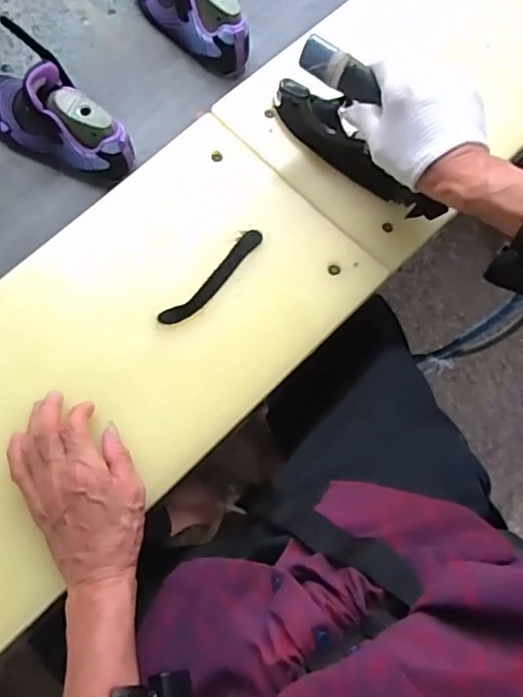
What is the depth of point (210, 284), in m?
0.55
